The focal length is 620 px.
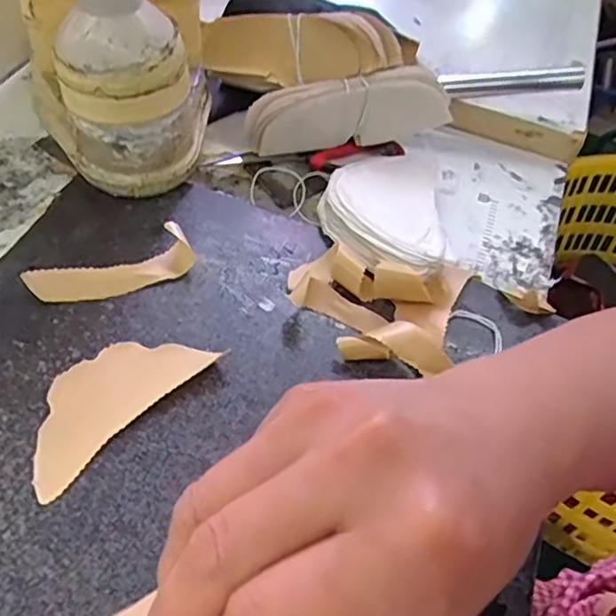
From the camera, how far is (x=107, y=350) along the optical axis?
0.40 m

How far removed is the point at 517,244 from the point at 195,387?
0.31 meters

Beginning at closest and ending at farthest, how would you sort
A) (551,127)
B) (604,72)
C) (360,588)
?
(360,588) → (551,127) → (604,72)

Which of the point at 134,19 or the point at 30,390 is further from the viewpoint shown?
the point at 134,19

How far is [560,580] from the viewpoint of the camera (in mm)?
474

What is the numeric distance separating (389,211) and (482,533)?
0.36 m

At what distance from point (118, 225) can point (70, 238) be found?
0.04 m

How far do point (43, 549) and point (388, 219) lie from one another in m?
0.32

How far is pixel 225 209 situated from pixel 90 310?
13.9 cm

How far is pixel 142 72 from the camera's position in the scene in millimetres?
426

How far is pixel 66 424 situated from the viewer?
1.202ft

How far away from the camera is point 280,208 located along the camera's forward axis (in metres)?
0.53

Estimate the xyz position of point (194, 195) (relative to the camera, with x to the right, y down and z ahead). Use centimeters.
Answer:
(-9.2, -9.2, 50.5)

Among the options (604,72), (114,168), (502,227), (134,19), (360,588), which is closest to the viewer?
(360,588)

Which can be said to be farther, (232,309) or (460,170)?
(460,170)

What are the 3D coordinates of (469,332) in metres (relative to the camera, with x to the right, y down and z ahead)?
(0.118, 0.018, 0.451)

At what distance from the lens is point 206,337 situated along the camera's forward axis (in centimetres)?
42.2

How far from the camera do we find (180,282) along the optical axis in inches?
17.51

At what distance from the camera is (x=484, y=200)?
0.57 meters

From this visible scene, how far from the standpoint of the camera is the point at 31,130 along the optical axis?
55.3cm

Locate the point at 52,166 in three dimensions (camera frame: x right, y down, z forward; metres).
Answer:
(-0.219, -0.121, 0.530)

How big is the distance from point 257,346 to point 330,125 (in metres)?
0.23

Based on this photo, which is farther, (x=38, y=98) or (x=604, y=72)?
(x=604, y=72)
